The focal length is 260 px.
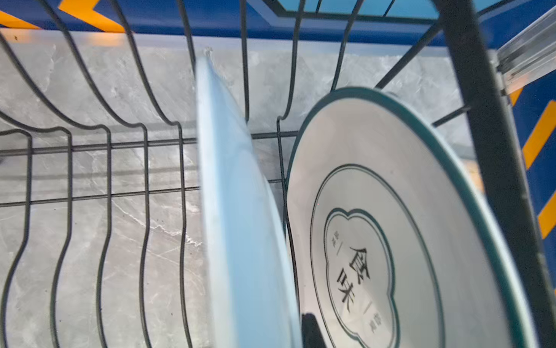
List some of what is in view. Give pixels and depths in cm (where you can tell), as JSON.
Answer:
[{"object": "rack", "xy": [488, 165]}, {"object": "blurred plain plate", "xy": [246, 236]}, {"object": "printed plate", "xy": [380, 180], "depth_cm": 11.8}]

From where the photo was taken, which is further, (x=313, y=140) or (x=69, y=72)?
(x=69, y=72)

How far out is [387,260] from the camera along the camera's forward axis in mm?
124

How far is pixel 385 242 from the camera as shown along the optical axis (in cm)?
12.3

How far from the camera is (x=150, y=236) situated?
0.698ft

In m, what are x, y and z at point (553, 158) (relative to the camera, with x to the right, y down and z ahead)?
(0.330, -0.017, 0.289)

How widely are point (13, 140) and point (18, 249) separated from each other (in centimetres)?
8.1

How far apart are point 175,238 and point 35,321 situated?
0.356 ft

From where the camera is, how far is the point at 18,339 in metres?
0.191

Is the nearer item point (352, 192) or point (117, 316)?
point (352, 192)

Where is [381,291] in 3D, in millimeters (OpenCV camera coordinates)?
(55, 57, 130)

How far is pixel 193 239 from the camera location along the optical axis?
0.216 metres

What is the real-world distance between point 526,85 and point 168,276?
1.514ft

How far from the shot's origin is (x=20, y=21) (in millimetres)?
249

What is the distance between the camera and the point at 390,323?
5.01 inches

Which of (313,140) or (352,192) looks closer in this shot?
(352,192)

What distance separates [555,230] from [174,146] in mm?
435

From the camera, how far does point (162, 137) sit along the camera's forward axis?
0.229m
